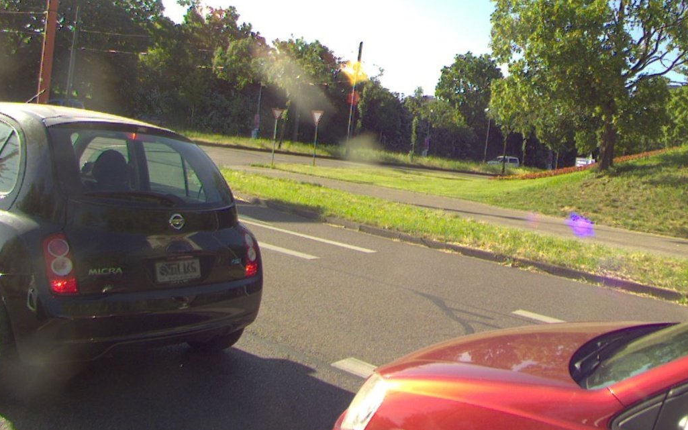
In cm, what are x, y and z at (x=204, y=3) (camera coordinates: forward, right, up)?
(7779, -1581, 2348)

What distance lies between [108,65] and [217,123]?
13.1 metres

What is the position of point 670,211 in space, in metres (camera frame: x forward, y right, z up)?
(17.81, 9.29, 0.05)

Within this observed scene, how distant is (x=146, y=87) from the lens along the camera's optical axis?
75150 millimetres

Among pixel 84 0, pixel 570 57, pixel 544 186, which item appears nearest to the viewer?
pixel 570 57

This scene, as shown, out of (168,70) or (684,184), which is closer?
(684,184)

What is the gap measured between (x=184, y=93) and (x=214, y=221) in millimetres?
74590

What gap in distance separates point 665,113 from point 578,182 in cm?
507

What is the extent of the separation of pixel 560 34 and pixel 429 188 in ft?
35.9

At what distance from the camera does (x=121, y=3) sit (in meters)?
74.4

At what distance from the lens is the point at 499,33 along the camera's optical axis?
2110 centimetres

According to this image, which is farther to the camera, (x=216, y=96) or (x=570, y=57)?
(x=216, y=96)

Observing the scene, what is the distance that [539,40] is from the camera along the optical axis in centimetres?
1918

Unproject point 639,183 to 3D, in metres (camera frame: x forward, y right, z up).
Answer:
(20.78, 9.74, 0.96)

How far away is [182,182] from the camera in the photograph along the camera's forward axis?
4212 millimetres

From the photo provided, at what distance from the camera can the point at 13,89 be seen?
223 feet

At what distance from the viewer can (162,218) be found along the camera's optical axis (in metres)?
4.09

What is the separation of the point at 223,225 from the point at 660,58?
76.3 feet

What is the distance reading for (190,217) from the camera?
13.6 ft

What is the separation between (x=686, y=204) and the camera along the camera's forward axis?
18.0 meters

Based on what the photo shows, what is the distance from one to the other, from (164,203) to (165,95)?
7367 cm

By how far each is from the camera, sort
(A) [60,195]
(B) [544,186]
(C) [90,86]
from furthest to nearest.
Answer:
(C) [90,86]
(B) [544,186]
(A) [60,195]
